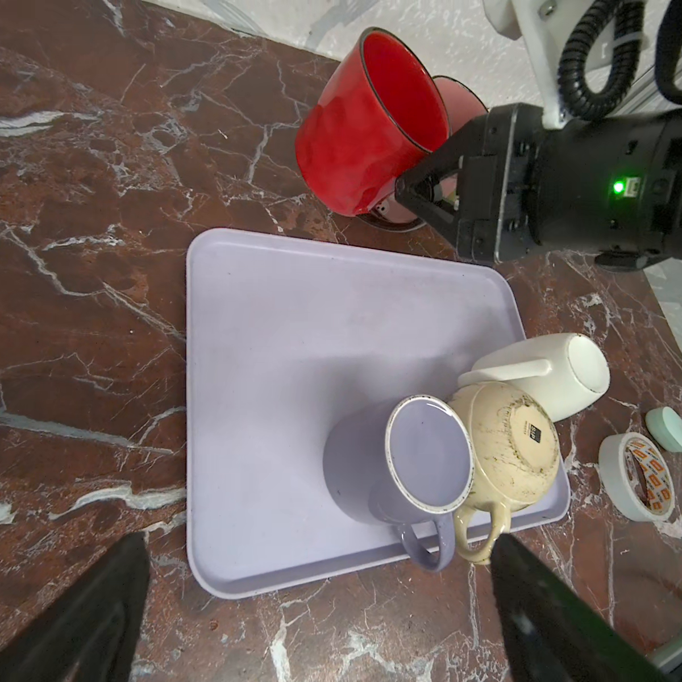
In the image, the sideways direction away from the red mug for the gripper is left.
from the camera's view, the red mug is, relative to the teapot, on the left.
In image terms, the vertical direction the teapot must move to reach the red mug is up.
